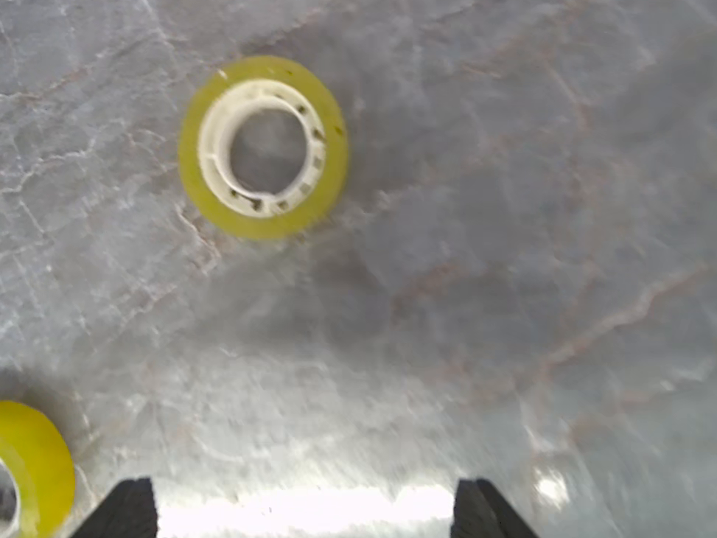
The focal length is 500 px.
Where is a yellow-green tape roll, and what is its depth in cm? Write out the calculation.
Location: (258, 84)
Edge pixels: (179, 147), (348, 147)
Apparent size = 348 - 179 = 169 px
Real size ≈ 4.8 cm
Distance from the camera = focal length × real size / apparent size = 500 × 4.8 / 169 = 14.2 cm
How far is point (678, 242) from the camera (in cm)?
13.9
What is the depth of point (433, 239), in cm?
14.9
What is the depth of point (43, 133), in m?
0.17
